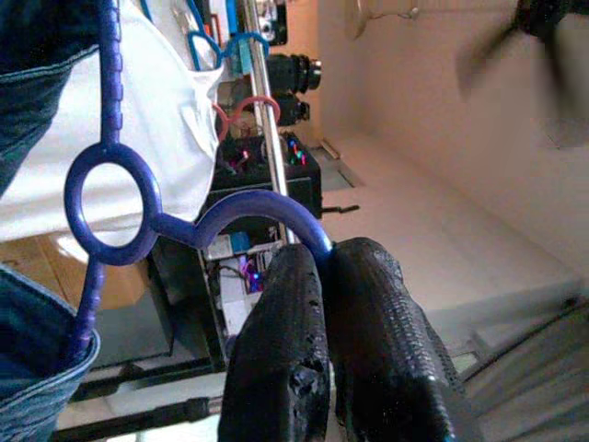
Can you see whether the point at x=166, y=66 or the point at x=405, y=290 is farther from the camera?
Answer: Farther: the point at x=166, y=66
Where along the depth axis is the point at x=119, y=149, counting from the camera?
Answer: Close to 114mm.
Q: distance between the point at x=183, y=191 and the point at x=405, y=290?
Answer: About 542mm, straight-line.
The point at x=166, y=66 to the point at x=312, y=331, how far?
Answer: They're about 468mm apart.
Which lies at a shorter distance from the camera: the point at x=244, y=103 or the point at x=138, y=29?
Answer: That's the point at x=138, y=29.
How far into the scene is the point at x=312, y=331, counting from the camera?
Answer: Close to 61mm.
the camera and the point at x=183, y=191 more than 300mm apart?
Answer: Yes.
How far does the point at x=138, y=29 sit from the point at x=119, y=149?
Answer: Around 382mm.
